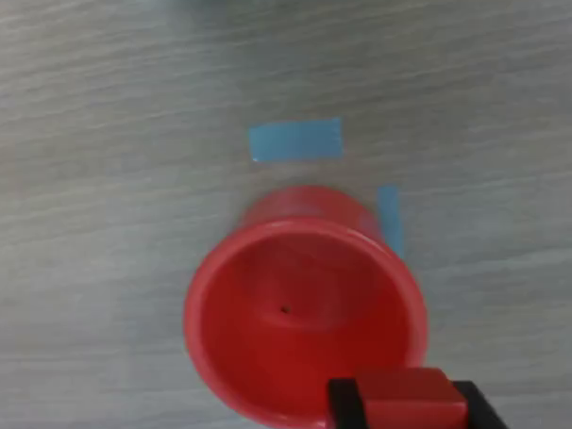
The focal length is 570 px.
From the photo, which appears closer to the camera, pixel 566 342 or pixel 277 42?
pixel 277 42

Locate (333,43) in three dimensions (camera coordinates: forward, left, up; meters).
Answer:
(0.258, -0.021, 0.076)

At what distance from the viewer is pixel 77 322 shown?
31.6 centimetres

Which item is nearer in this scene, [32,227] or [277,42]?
[277,42]

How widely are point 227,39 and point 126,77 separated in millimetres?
50

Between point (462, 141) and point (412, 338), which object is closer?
point (412, 338)

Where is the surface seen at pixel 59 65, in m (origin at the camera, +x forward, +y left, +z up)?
(0.269, 0.104, 0.069)

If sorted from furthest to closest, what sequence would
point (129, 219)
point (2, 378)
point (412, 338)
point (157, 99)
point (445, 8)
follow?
point (2, 378)
point (129, 219)
point (157, 99)
point (445, 8)
point (412, 338)

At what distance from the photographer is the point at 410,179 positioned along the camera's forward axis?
0.277 meters

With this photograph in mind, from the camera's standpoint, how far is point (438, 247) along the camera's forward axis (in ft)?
0.944

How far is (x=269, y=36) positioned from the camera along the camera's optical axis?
0.848 feet

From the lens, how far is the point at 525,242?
284 millimetres

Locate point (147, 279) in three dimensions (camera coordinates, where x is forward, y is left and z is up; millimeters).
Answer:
(304, 73, -34)

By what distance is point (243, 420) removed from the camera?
0.332 m

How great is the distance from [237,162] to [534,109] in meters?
0.138

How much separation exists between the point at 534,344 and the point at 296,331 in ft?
0.407

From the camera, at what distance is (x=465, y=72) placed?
25.9 cm

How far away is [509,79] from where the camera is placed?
25.9cm

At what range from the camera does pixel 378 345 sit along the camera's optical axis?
0.843ft

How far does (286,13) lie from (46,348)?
0.723 feet

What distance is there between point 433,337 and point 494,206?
0.076 m

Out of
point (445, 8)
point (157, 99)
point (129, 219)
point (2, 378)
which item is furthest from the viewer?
point (2, 378)

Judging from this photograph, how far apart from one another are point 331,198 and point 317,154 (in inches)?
1.06
